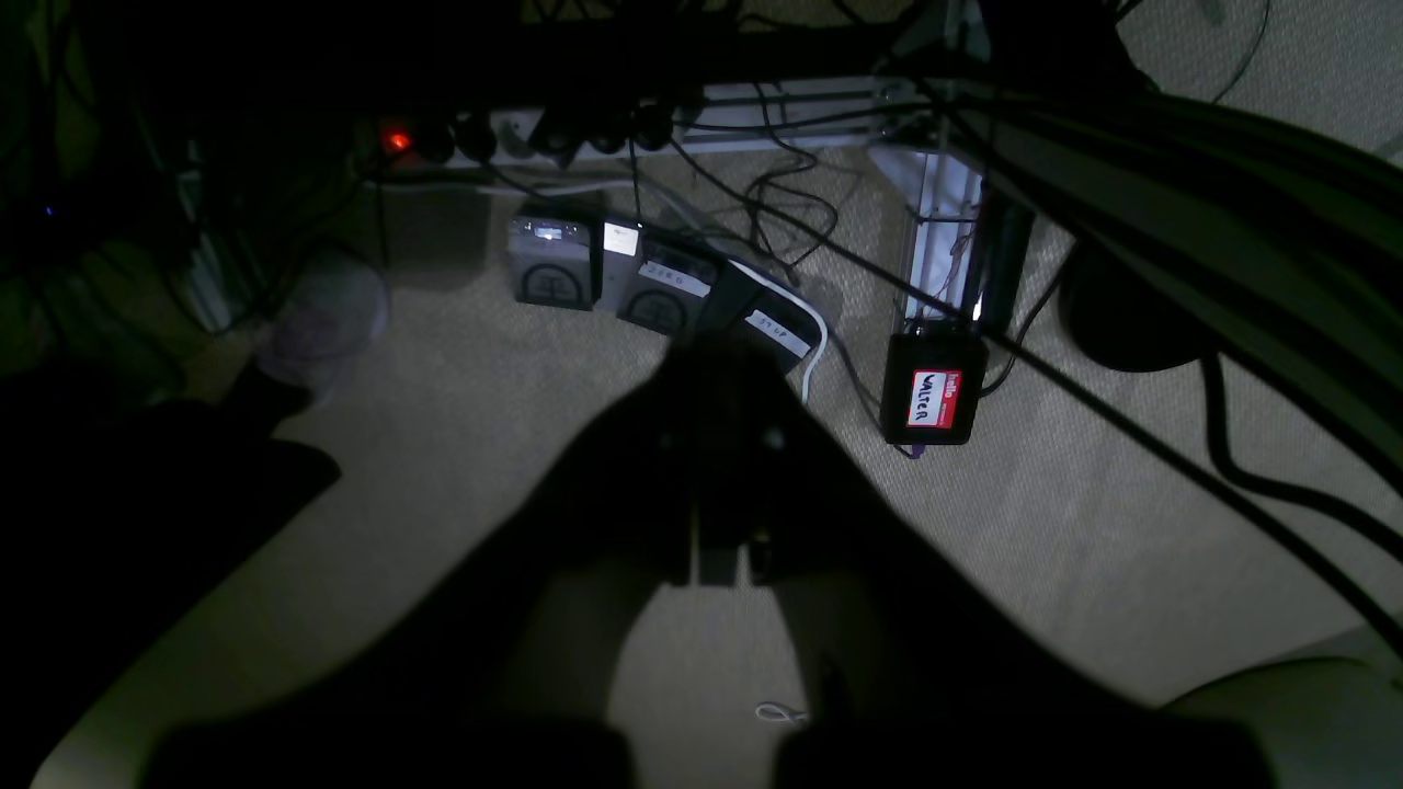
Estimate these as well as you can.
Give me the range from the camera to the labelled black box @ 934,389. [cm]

67.0 cm

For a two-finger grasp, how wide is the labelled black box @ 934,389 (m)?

0.104 m

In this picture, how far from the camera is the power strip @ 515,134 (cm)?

53.1 cm

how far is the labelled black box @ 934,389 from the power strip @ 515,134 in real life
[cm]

50.1 cm

